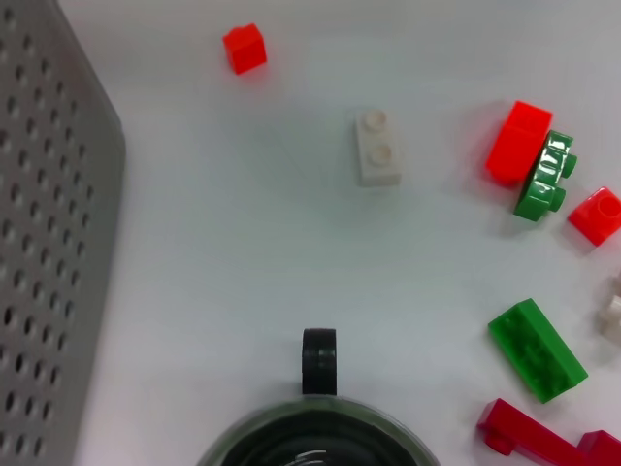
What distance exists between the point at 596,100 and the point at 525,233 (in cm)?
6.8

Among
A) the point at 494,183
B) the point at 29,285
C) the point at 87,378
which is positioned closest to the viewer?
the point at 29,285

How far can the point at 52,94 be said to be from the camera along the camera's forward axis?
0.177 metres

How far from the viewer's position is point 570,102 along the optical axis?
0.247 meters

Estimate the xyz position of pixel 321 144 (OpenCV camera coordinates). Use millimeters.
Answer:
(7, -39, 246)

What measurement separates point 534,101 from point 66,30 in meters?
0.181

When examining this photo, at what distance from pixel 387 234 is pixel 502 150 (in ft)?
0.174

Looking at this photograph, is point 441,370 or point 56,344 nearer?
point 56,344

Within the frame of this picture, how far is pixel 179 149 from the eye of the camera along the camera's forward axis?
0.818 feet

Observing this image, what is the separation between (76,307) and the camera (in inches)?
7.57

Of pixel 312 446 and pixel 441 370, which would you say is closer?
pixel 312 446

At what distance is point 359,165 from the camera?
24.0 cm

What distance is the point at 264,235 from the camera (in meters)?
0.233

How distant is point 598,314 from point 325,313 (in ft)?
0.320

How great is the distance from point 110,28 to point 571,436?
25.3 cm

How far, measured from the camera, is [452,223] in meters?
0.230

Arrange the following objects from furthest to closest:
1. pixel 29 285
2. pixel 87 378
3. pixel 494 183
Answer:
pixel 494 183 → pixel 87 378 → pixel 29 285

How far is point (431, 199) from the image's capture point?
0.234m

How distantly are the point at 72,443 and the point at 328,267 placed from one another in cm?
10.7

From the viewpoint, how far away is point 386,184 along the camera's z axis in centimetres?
23.7

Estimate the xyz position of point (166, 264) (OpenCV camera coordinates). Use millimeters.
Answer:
(-54, 11, 230)

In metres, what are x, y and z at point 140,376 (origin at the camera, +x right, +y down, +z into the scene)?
(-0.059, 0.050, 0.215)

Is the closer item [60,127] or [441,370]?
[60,127]
